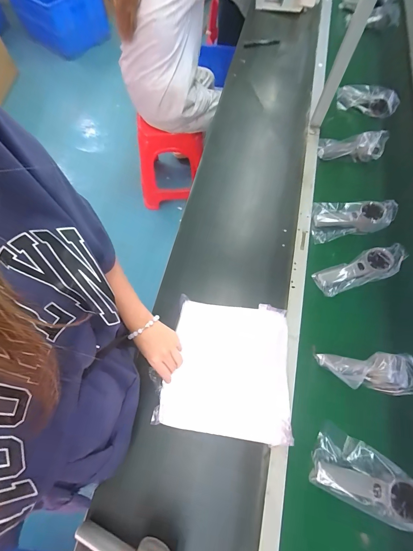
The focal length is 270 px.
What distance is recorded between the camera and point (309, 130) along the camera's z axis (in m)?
0.813

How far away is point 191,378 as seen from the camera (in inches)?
22.48

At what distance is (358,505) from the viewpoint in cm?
44.3

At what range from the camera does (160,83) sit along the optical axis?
0.962 meters

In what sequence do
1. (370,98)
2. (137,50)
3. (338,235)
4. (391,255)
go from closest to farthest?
(391,255) < (338,235) < (370,98) < (137,50)

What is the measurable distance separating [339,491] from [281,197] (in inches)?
26.03

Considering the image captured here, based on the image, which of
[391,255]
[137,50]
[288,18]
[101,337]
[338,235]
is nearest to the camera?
[101,337]

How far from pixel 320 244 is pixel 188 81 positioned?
2.587ft

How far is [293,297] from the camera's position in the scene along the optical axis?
0.629m

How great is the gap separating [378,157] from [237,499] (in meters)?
0.901

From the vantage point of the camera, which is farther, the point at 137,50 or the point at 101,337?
the point at 137,50

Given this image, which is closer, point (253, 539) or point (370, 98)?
point (253, 539)

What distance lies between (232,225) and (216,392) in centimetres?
48.4

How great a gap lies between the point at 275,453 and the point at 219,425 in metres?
0.112

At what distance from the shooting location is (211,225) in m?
0.841

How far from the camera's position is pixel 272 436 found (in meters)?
0.499

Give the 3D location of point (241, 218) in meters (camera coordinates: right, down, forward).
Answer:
(0.107, -0.174, 0.804)

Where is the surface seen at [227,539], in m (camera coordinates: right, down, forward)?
(0.037, 0.464, 0.468)

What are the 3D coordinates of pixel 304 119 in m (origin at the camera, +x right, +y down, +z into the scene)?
(0.317, -0.507, 0.865)

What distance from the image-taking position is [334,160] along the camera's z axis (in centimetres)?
79.2

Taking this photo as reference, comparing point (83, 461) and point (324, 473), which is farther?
point (324, 473)

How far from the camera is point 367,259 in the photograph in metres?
0.605

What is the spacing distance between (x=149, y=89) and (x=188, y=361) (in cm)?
96.5
